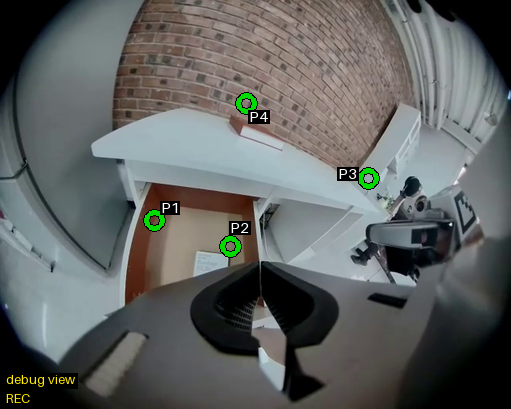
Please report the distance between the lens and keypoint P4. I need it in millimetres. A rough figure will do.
Approximately 555 mm
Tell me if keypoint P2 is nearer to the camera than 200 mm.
No
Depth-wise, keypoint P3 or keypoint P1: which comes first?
Keypoint P1
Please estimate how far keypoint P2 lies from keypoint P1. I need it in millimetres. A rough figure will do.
Approximately 236 mm
